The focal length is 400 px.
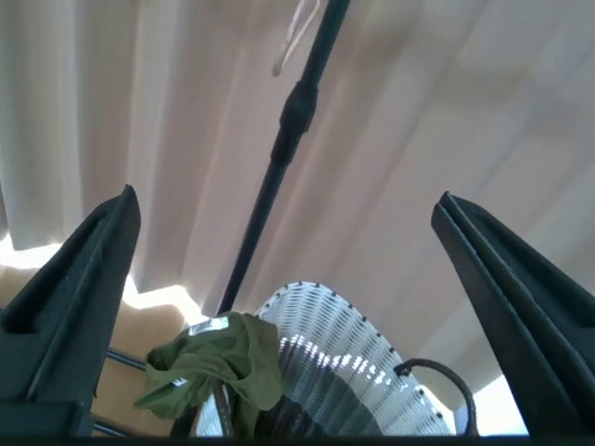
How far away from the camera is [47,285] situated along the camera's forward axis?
0.118m

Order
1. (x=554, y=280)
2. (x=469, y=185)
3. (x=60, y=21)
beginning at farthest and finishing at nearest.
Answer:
(x=469, y=185)
(x=60, y=21)
(x=554, y=280)

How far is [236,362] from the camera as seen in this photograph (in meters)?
0.498

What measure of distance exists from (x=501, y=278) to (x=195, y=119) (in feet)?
2.257

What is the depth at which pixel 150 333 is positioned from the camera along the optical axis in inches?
37.01

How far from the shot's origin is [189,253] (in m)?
0.978

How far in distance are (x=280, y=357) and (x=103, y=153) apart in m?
0.542

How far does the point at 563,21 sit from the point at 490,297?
693 mm

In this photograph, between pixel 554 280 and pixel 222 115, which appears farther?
pixel 222 115

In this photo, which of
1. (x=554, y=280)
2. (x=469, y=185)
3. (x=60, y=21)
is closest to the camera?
(x=554, y=280)

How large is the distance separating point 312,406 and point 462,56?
67.4 cm

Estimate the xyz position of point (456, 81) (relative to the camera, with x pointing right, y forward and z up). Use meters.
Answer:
(0.268, 0.708, 0.241)

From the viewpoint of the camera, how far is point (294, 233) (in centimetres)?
92.9

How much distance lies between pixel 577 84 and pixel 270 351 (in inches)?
25.34

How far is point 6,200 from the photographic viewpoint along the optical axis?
2.828 ft

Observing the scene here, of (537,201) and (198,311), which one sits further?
(198,311)

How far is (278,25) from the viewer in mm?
641

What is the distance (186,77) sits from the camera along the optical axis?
27.23 inches

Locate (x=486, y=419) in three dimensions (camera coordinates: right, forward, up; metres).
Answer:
(0.450, 1.004, -0.471)

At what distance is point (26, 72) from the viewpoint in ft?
2.278

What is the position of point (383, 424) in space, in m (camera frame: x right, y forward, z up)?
(0.128, 0.615, -0.301)

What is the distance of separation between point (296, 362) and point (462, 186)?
472mm

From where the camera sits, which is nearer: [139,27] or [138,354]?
[139,27]
